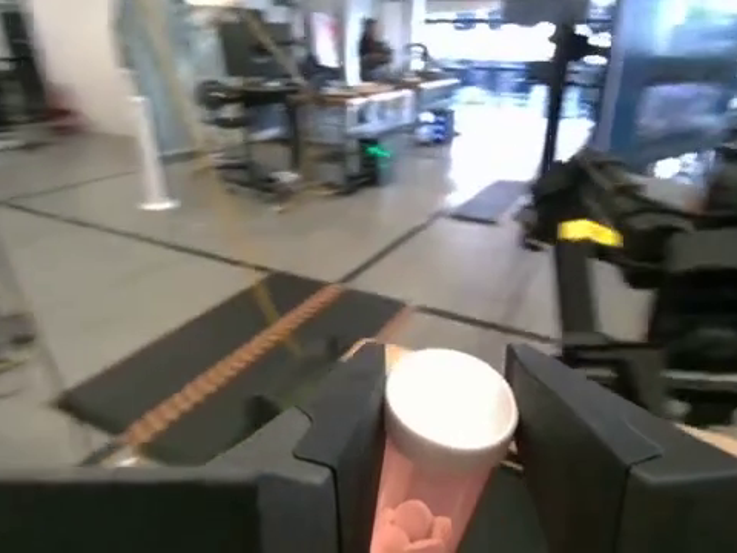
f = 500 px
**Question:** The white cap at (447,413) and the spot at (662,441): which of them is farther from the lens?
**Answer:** the white cap at (447,413)

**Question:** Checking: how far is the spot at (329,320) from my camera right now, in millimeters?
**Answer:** roughly 2652 mm

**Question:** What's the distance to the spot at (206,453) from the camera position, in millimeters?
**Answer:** roughly 1802 mm

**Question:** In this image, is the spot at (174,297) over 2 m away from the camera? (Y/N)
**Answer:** Y

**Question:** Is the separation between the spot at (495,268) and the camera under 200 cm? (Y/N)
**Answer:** N

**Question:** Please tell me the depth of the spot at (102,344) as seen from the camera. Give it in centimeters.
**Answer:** roughly 249.8 cm

